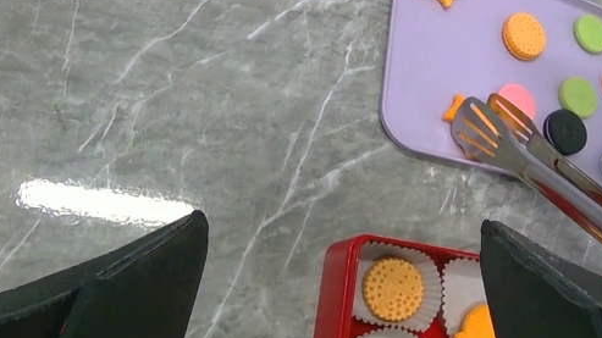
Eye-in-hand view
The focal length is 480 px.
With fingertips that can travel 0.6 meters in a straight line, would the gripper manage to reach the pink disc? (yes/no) Yes.
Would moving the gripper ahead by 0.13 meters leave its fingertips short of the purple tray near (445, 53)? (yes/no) Yes.
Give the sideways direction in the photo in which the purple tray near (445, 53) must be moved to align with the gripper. left
